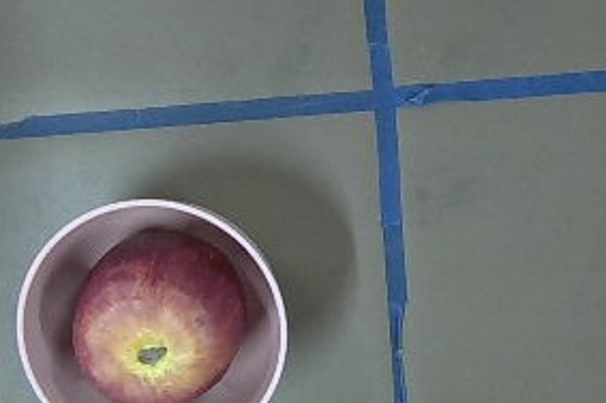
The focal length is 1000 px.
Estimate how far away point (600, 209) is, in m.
0.476
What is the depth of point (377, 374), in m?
0.492
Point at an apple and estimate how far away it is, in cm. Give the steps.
Position in the image: (159, 324)
Edge pixels: (76, 319), (245, 319)
Apparent span = 245 - 76 = 169 px
Real span: about 7.4 cm
Distance = focal length * real span / apparent span = 1000 * 7.4 / 169 = 43.8 cm
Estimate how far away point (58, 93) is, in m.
0.475
